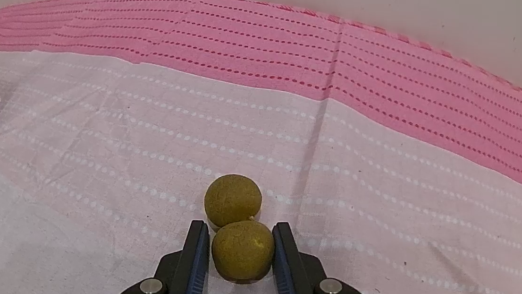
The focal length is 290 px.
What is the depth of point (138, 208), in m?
0.136
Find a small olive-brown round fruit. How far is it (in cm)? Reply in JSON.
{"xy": [233, 196], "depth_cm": 12.0}
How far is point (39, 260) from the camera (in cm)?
11.4
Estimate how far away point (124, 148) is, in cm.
15.9
